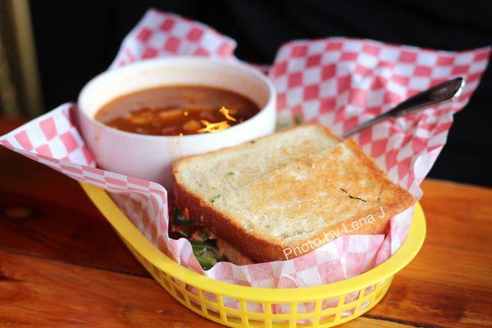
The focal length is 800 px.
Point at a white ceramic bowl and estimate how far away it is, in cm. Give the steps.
Pixel: (170, 148)
Endpoints: (83, 134), (275, 92)
Span in the image = √((275 - 83)² + (134 - 92)²) = 197 px
Actual span ≈ 11.6 cm
Depth = focal length · actual span / span in the image = 800 · 11.6 / 197 = 47.1 cm
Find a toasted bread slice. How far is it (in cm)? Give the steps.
Pixel: (288, 192)
Endpoints: (175, 192), (411, 195)
Span in the image = √((411 - 175)² + (195 - 192)²) = 236 px
Actual span ≈ 12.4 cm
Depth = focal length · actual span / span in the image = 800 · 12.4 / 236 = 42.0 cm
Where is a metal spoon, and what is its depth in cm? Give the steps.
Pixel: (417, 103)
Endpoints: (342, 136), (463, 82)
Span in the image = √((463 - 342)² + (136 - 82)²) = 133 px
Actual span ≈ 7.6 cm
Depth = focal length · actual span / span in the image = 800 · 7.6 / 133 = 45.7 cm
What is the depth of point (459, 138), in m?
0.600
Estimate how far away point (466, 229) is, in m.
0.463
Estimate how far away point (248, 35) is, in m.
0.622
